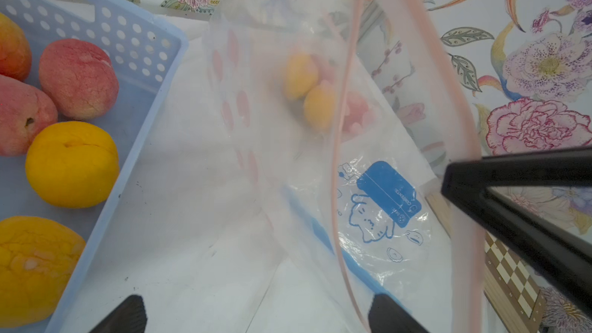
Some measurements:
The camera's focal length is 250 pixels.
- With the picture turned half a revolution, where would the peach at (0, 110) lie relative to the gripper, right or left?
- Right.
- Holding the gripper still, which way must the peach be shifted, right or left as the camera sees it, to end up at the gripper?
- Right.
